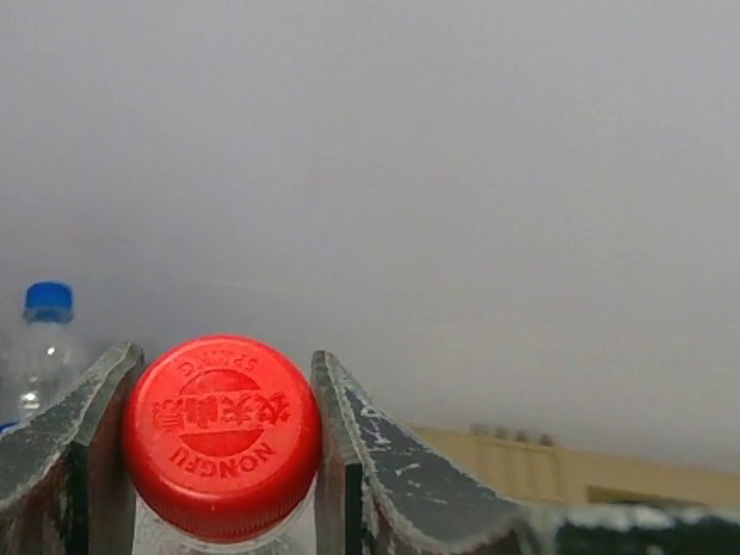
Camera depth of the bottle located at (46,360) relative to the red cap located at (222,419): farther.
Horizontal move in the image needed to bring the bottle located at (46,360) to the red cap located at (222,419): right.
